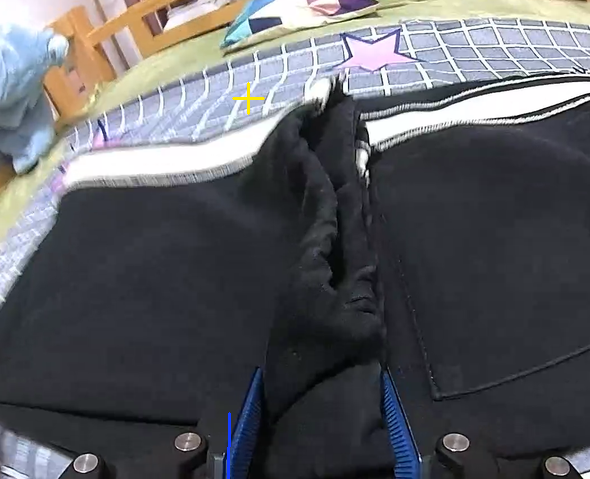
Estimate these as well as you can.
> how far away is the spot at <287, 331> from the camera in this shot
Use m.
The distance between the camera and the spot at <287, 331> comes out to 0.12 m.
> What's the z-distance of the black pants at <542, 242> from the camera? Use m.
The black pants at <542, 242> are at a depth of 0.13 m.
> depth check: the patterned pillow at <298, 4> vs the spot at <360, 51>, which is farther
Between the patterned pillow at <298, 4> and the spot at <360, 51>, the greater distance from the camera belongs to the patterned pillow at <298, 4>.
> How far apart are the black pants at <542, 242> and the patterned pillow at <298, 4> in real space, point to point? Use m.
Taking depth into account, the black pants at <542, 242> and the patterned pillow at <298, 4> are 0.79 m apart.
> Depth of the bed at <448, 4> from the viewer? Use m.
As far as I can tell, the bed at <448, 4> is 0.67 m from the camera.
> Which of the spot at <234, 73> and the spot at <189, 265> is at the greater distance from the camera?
Between the spot at <234, 73> and the spot at <189, 265>, the more distant from the lens is the spot at <234, 73>.
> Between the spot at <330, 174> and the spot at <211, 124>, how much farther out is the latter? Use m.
From the camera, the spot at <211, 124> is more distant than the spot at <330, 174> by 0.21 m.
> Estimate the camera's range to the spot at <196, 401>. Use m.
The spot at <196, 401> is at a depth of 0.13 m.
